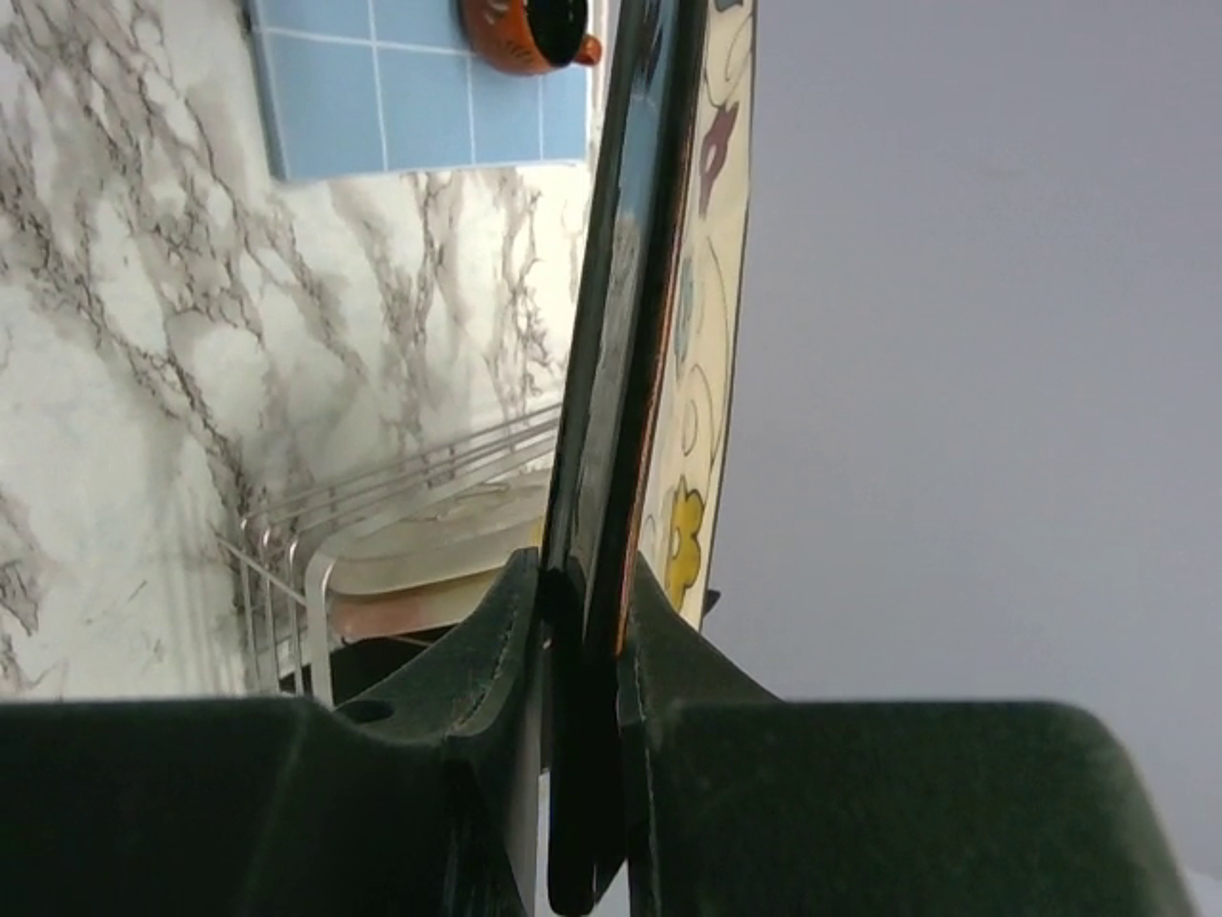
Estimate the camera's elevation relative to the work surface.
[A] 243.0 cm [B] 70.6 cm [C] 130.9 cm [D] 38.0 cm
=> D
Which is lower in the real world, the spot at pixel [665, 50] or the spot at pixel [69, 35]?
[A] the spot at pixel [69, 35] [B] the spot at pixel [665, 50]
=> A
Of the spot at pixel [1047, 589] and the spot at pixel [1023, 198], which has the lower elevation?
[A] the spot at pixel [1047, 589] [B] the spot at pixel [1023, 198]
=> B
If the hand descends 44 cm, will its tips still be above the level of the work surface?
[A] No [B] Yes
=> A
